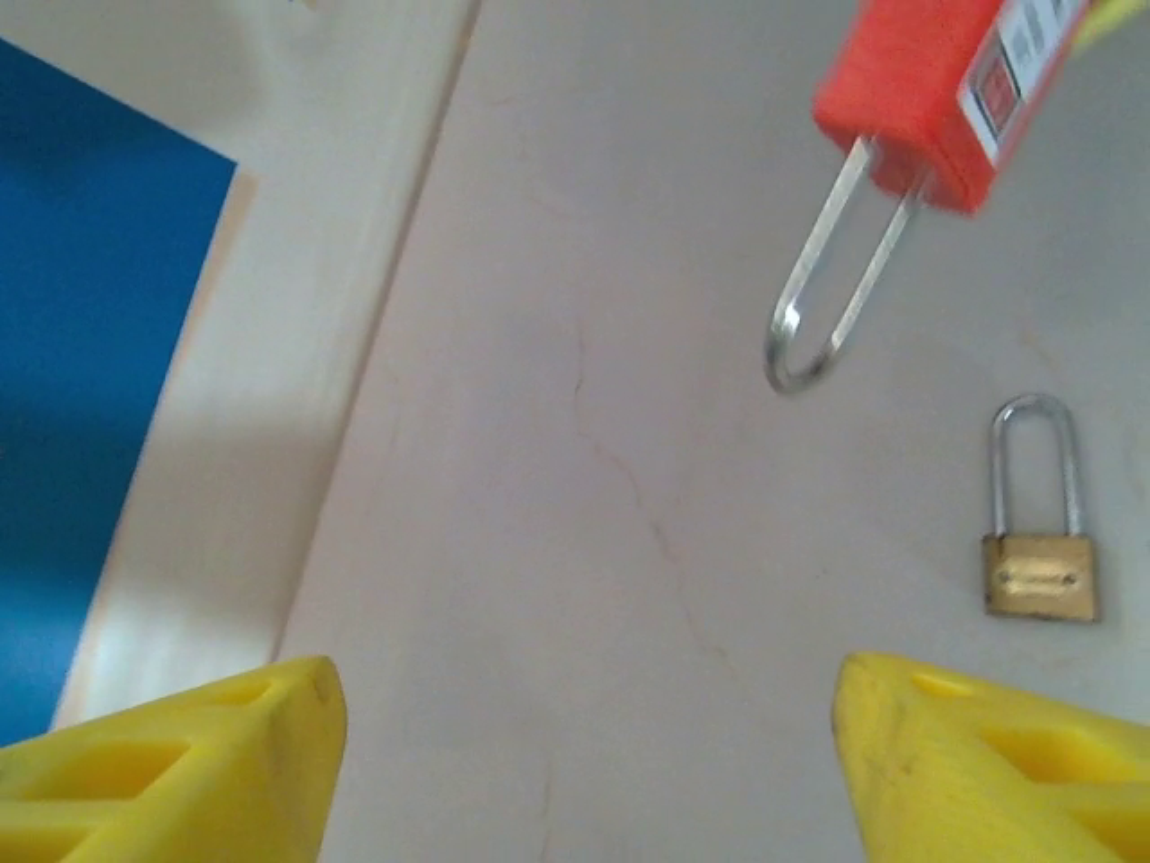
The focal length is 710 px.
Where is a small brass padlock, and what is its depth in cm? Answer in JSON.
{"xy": [1039, 574], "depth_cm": 21.3}
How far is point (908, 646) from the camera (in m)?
0.244
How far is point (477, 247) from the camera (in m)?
0.485
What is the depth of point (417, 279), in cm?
52.7
